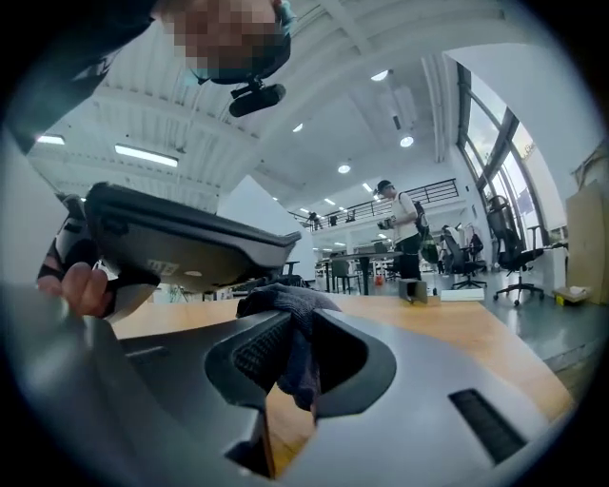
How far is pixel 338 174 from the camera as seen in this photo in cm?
617.5

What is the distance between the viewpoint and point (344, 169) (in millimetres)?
5587

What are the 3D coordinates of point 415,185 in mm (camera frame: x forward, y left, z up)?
(4609, -4323, 2176)

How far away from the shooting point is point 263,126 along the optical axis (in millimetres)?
1704

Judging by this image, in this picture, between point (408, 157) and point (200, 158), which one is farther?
point (408, 157)

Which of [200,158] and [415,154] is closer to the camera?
[200,158]

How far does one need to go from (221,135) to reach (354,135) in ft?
15.171

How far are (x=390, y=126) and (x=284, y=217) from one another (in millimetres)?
4913

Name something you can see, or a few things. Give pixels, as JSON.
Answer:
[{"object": "calculator", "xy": [181, 238]}, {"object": "cloth", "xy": [303, 301]}]

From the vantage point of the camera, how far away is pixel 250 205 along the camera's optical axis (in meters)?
3.745

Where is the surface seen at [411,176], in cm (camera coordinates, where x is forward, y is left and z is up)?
(463.0, -420.6, 253.1)

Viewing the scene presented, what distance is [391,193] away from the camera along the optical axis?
1.495 m

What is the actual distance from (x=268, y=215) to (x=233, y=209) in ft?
3.996

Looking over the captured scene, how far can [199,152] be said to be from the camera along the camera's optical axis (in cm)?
195.7

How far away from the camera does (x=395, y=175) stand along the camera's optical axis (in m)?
5.012

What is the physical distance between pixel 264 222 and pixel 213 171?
1.898m

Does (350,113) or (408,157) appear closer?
(350,113)

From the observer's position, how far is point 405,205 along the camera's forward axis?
1347 mm
